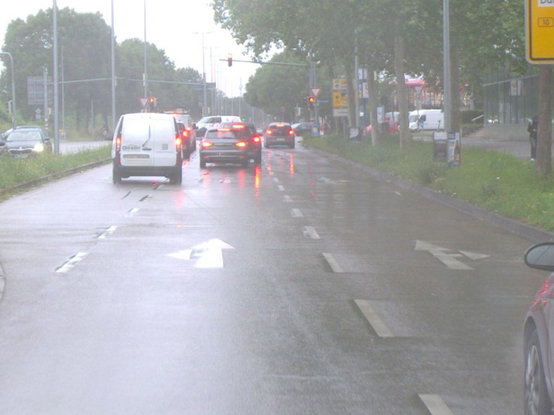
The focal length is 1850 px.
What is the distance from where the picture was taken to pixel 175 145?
46.1 m

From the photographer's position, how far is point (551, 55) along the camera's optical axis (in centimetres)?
3195

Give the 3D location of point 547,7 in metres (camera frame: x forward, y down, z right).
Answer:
(31.88, -3.43, 4.66)

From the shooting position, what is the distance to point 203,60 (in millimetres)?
32539

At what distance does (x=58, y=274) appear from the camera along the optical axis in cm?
1874

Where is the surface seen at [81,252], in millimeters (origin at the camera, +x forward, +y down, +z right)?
(22201, 535, -2351)

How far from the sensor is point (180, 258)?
21.0 meters

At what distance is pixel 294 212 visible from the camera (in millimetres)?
32318

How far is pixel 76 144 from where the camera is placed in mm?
59831

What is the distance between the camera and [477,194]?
3535 centimetres

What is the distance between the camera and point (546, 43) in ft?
105

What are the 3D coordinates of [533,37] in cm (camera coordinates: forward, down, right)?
(3201, -293, 445)

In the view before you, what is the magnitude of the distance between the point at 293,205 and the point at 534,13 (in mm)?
5315
